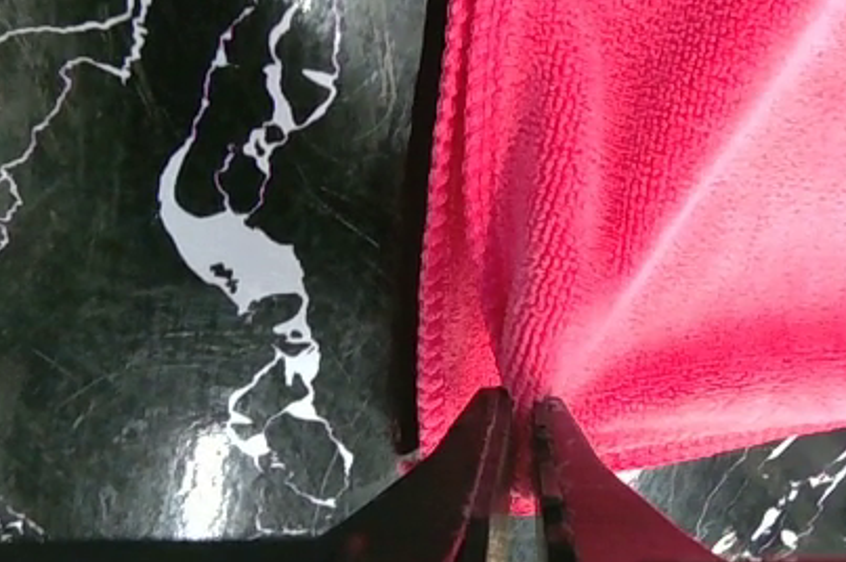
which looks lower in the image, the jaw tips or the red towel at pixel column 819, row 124 The jaw tips are lower in the image.
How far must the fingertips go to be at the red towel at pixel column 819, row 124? The straight-line distance between the gripper tips and the red towel is 88 mm.
